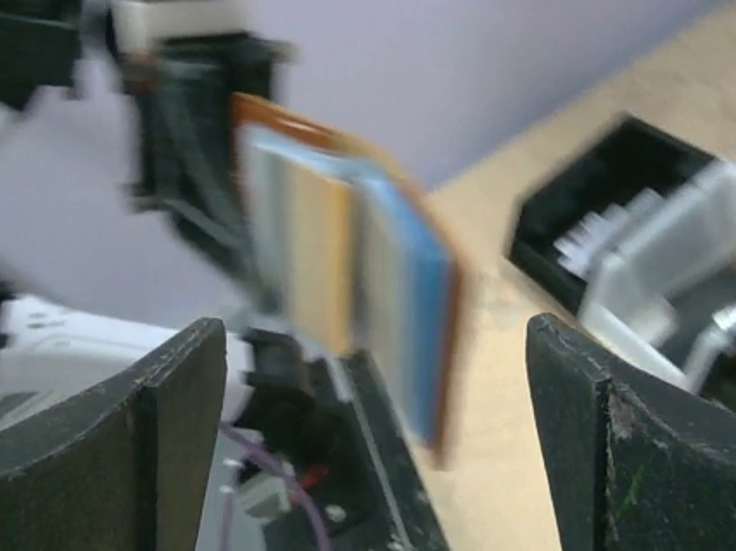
is the robot's hand on the left or right of the cards located at 325,253 in this shot?
[A] left
[B] right
B
Would the gripper fingertips overshoot the cards located at 325,253 given a forward move of 20 cm?
[A] Yes
[B] No
A
What should the robot do to move the cards located at 325,253 to where the holder located at 351,278 is? Give the distances along the camera's left/right, up/down and forward/back.
1.0 cm right, 1.1 cm down and 0.2 cm forward
